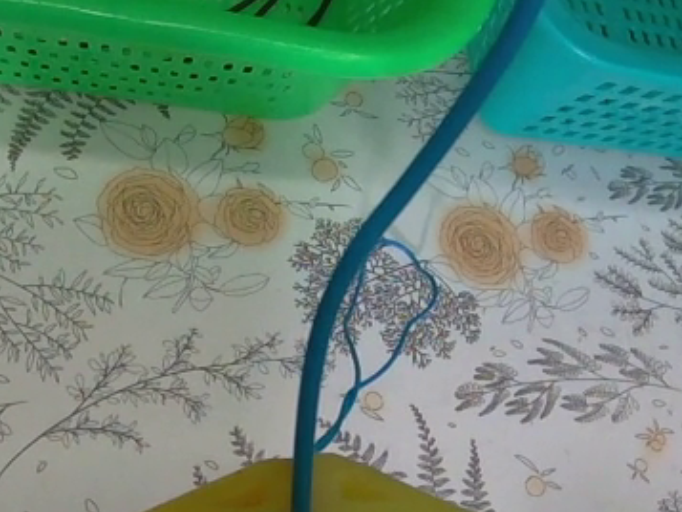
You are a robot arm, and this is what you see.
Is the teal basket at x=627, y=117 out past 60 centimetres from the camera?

no

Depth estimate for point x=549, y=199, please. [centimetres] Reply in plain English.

Point x=549, y=199 has a depth from the camera of 36.3 centimetres.

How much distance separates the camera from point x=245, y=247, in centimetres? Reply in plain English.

Looking through the camera, point x=245, y=247 is about 30.3 centimetres away.

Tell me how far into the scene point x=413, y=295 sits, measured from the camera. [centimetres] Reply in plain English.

From the viewpoint of this photo, point x=413, y=295 is 31.9 centimetres away.

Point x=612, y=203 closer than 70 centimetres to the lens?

yes

